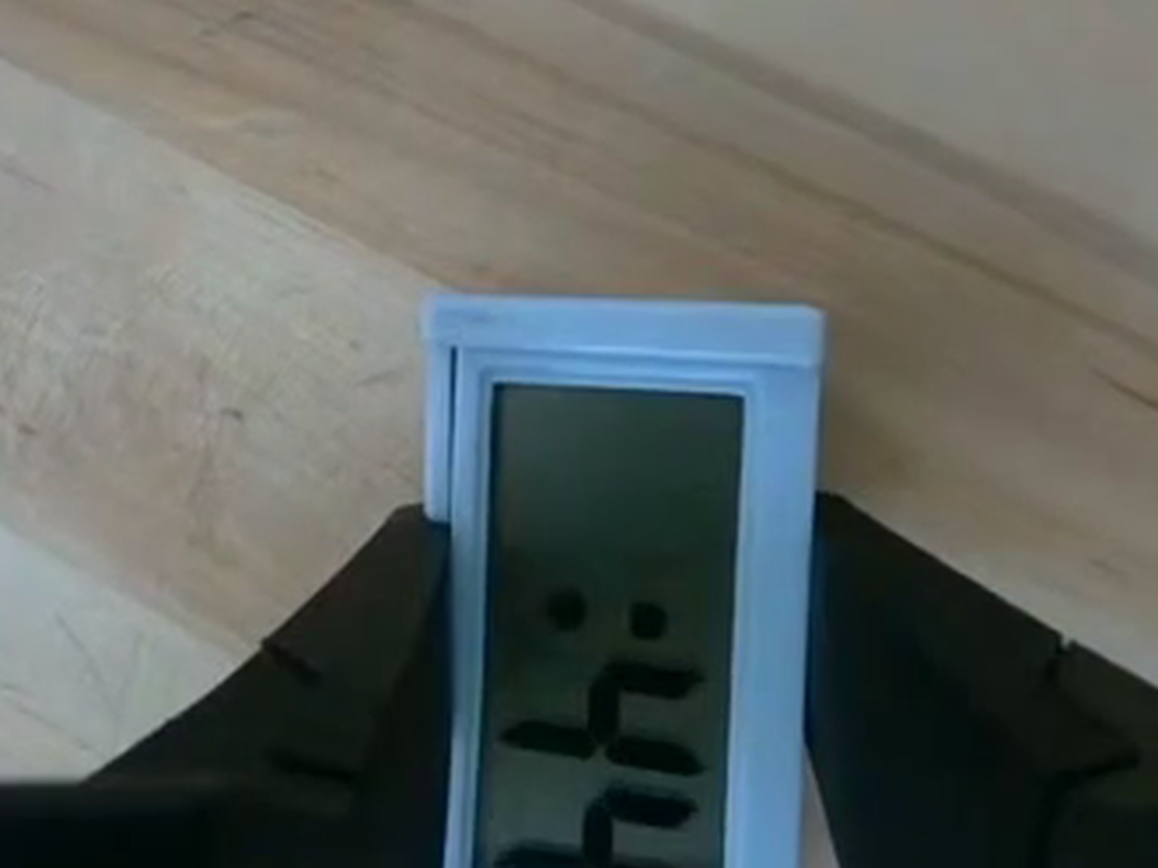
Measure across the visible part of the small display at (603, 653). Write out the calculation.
Real size ≈ 2.0 cm
Edge pixels: (487, 648), (729, 659)
Size in pixels = √((729 − 487)² + (659 − 648)²) = 242 px
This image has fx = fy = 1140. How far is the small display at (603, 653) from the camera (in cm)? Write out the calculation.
Distance = focal length × real size / size in pixels = 1140 × 2.0 / 242 = 9.4 cm
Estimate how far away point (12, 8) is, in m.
0.105
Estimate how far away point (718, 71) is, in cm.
9.9
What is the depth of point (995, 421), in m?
0.096
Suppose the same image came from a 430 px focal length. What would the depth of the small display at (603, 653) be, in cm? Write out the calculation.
Distance = focal length × real size / size in pixels = 430 × 2.0 / 242 = 3.6 cm
